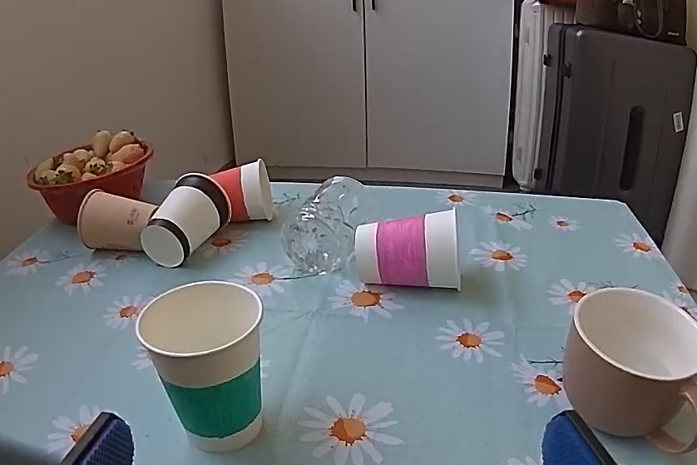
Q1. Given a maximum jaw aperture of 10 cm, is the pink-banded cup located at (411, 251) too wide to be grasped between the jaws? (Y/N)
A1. N

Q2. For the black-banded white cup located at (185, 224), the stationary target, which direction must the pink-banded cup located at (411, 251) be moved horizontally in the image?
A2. left

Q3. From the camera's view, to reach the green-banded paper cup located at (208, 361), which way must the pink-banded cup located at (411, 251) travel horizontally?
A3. left

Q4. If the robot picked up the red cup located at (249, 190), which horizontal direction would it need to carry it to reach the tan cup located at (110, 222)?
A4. left

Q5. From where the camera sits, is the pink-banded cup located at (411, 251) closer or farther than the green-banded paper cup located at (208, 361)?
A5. farther

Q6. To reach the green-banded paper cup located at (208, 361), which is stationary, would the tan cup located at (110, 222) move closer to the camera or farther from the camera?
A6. closer

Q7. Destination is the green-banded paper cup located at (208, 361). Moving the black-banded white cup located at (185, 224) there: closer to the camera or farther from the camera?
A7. closer

